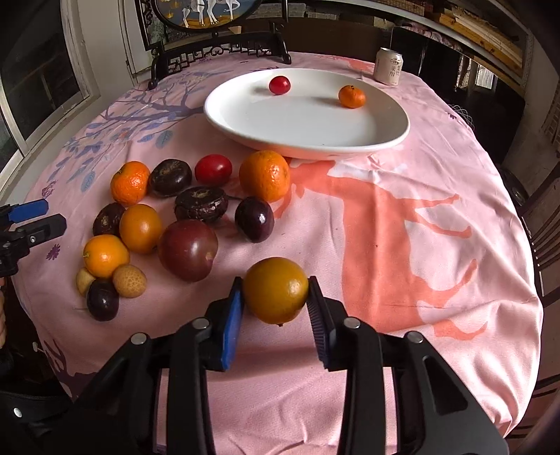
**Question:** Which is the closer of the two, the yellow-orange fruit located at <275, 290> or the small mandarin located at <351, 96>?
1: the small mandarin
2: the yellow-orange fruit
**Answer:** 2

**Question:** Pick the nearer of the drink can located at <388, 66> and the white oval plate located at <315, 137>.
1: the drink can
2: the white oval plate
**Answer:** 2

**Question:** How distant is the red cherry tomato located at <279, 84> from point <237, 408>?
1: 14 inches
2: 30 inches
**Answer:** 1

